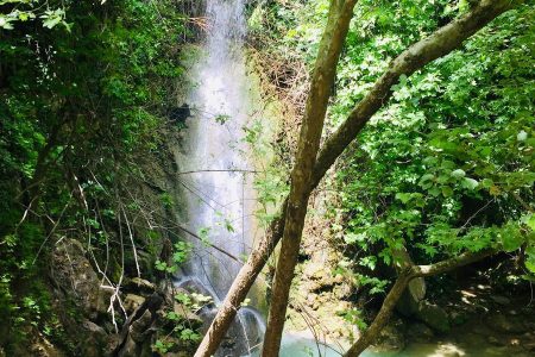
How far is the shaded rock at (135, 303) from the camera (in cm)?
603.9
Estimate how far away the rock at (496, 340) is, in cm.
850.8
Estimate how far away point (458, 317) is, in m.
9.234
